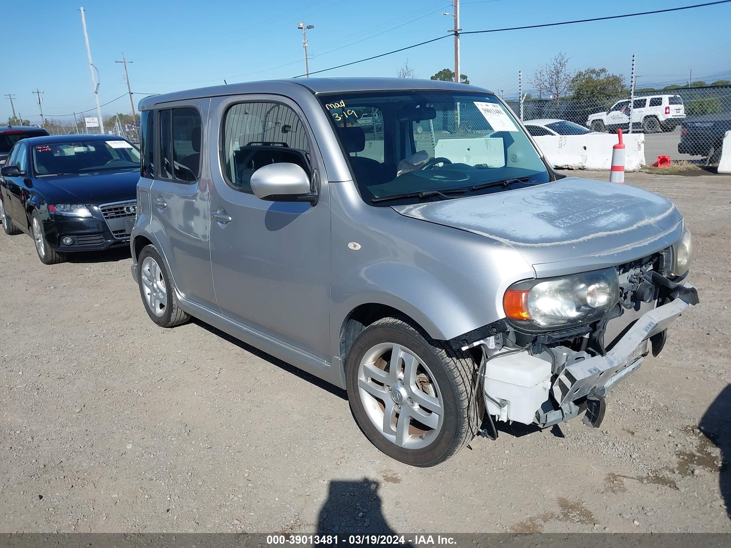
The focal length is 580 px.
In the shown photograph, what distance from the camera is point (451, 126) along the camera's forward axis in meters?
3.80

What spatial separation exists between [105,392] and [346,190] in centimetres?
251

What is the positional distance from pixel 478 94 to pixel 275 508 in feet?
9.93

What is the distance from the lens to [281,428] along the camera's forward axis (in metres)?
3.64

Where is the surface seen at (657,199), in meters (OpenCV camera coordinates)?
(1.74, -0.44, 3.46)

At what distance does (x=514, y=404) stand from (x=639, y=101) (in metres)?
29.4

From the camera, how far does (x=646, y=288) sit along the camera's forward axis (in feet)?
9.61

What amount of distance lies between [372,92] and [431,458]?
215 cm

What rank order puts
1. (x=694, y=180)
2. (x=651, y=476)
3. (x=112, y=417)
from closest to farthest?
(x=651, y=476)
(x=112, y=417)
(x=694, y=180)

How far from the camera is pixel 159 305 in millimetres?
5344

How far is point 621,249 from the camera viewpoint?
2707mm

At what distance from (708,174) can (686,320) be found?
35.9 ft

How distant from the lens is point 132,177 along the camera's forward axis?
846 centimetres

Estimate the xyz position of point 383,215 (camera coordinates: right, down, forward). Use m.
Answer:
(0.09, -0.29, 2.95)

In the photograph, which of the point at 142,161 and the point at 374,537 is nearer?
the point at 374,537

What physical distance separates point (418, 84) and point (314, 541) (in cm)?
282

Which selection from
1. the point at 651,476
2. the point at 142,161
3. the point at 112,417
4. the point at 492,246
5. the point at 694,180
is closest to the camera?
the point at 492,246

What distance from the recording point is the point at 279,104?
349 cm

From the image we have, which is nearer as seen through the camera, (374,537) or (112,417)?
(374,537)

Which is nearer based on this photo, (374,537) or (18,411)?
(374,537)

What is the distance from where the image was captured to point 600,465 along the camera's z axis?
3.10 meters

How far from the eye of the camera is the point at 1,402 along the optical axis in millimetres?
4176

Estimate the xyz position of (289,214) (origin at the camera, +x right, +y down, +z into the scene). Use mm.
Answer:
(-438, -343, 3375)
